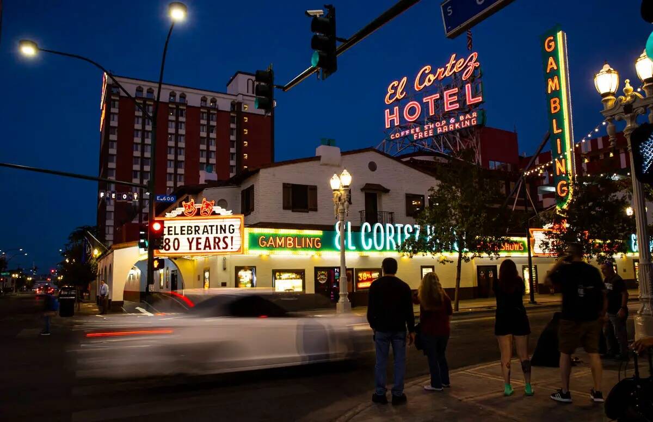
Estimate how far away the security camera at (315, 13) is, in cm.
910.2
